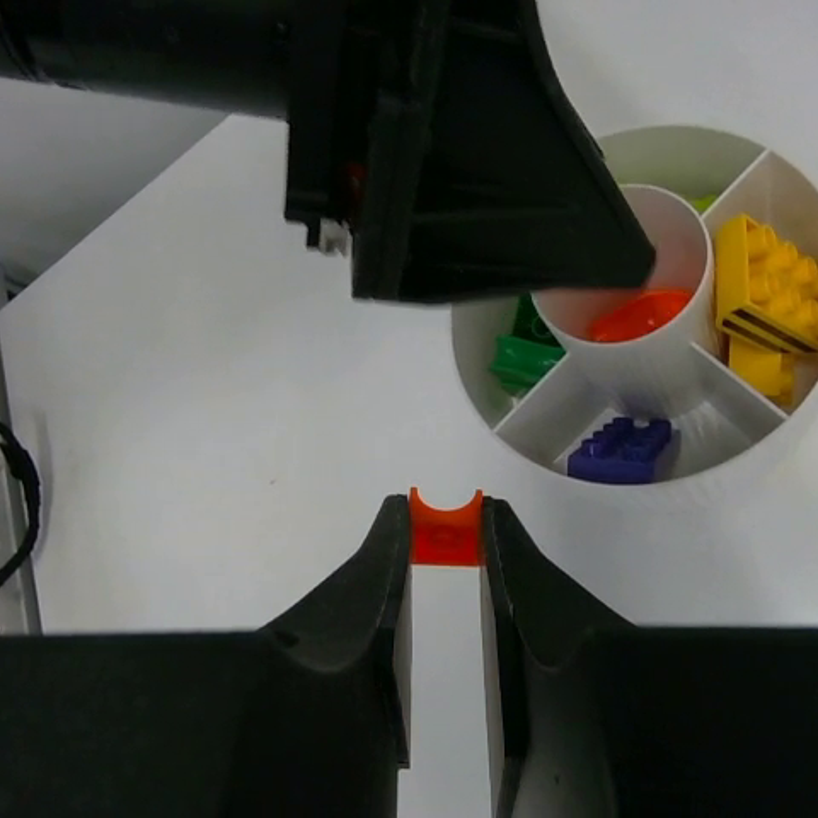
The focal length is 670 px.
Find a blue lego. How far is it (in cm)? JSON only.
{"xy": [617, 455], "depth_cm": 24.6}
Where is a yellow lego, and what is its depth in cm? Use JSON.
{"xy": [774, 297], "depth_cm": 22.0}
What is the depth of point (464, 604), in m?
0.341
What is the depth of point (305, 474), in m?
0.403
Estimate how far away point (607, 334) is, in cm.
25.2
